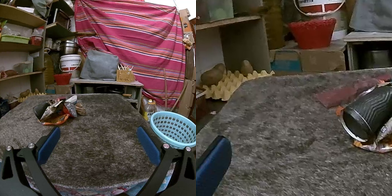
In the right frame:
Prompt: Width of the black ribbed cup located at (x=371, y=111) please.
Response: 5.2 cm.

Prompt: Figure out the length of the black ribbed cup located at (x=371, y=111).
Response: 9.3 cm.

